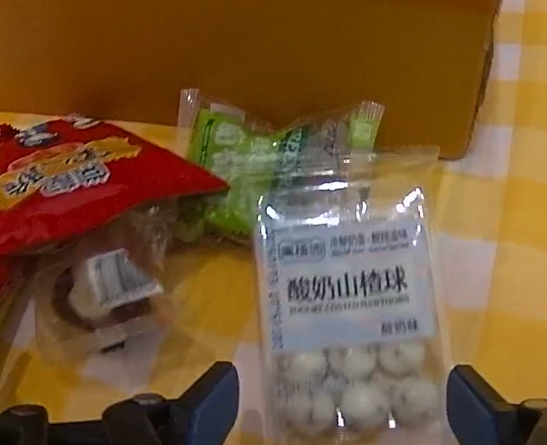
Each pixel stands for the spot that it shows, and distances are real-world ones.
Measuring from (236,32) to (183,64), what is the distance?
32 mm

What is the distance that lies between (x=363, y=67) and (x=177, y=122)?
0.084m

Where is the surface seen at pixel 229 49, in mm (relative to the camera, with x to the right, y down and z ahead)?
(-18, -67, 212)

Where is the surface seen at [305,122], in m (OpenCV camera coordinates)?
(0.012, -0.040, 0.224)

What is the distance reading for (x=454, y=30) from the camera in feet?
0.578

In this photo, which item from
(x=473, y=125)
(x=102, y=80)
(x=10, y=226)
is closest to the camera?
(x=10, y=226)

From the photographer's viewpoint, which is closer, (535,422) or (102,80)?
(535,422)

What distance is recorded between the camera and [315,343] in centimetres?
17.4

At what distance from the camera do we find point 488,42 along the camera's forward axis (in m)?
0.178

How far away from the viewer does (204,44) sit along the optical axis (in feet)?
0.699

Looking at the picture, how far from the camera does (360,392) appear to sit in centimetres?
17.0

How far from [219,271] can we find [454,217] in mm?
94

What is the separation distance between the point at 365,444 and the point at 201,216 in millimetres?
100

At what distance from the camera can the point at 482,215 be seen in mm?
212

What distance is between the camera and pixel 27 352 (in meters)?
0.207

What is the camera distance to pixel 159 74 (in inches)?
9.22

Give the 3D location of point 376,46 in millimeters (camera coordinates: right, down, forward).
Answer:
(36, -63, 192)

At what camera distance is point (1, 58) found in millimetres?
250

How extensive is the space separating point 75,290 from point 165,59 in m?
0.102

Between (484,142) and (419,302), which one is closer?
(419,302)

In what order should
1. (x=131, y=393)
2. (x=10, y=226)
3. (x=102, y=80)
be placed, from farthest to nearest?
(x=102, y=80)
(x=131, y=393)
(x=10, y=226)

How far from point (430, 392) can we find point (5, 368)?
0.537ft

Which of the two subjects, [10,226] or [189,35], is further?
[189,35]
